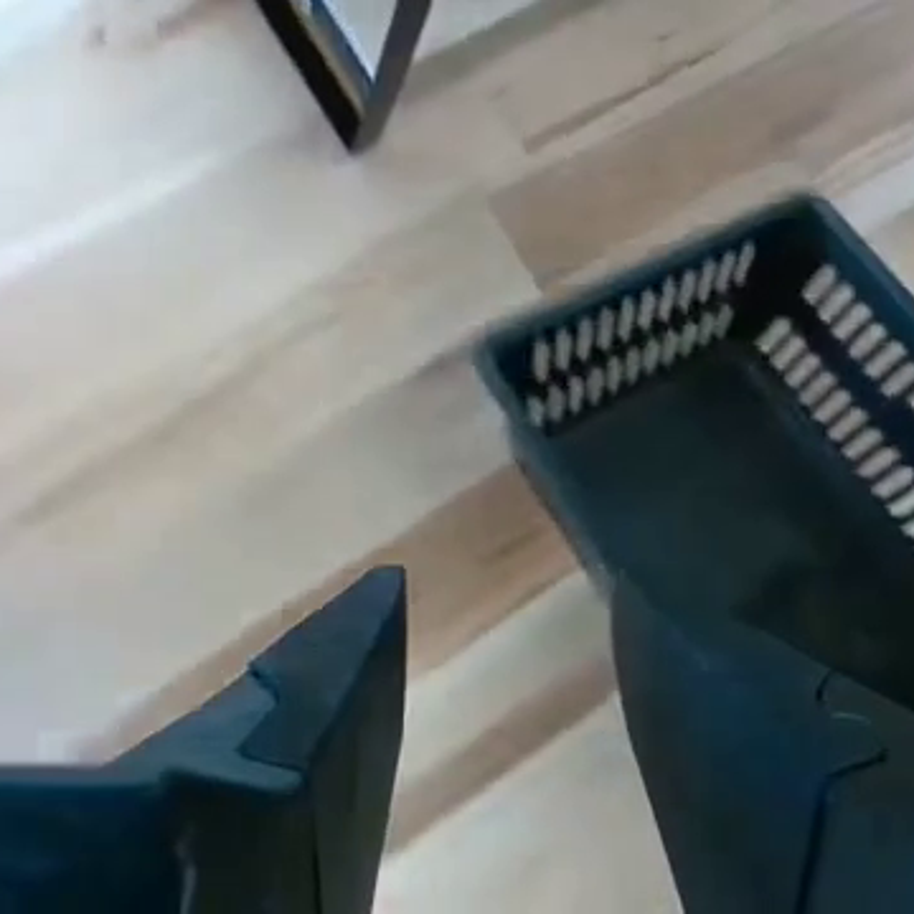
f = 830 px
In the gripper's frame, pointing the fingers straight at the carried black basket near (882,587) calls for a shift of 0.139 m right and 0.081 m down.
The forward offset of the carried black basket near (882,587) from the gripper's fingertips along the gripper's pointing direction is 0.155 m.
